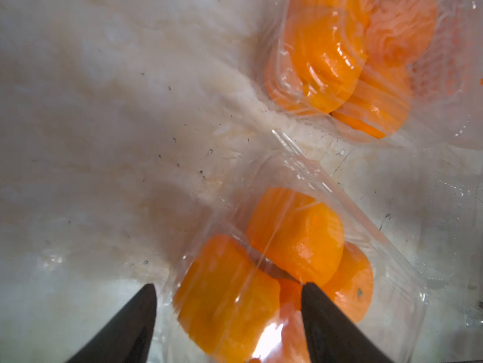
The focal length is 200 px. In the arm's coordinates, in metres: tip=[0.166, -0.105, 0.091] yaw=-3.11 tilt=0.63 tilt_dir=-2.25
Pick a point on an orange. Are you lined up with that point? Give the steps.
Orange: pixel (227, 298)
Going straight down, the gripper lands at: (185, 243)
Gap right in the image: about 0.011 m
Gap up in the image: about -0.015 m
Image right, in the arm's axes = (cos(yaw), sin(yaw)) = (cos(-3.11), sin(-3.11)) = (-1.000, -0.032)
Image up, in the arm's axes = (-sin(yaw), cos(yaw)) = (0.032, -1.000)
Move = gap right * image right + gap up * image up = 0.011 * (-1.000, -0.032) + (-0.015) * (0.032, -1.000) = (-0.011, 0.015) m
Goal = tip + move = (0.166, -0.105) + (-0.011, 0.015) = (0.155, -0.090) m
Length of the move = sqrt((-0.011)^2 + 0.015^2) = 0.019 m
Lined up (within 0.02 m)? 0.019 < 0.02, so yes
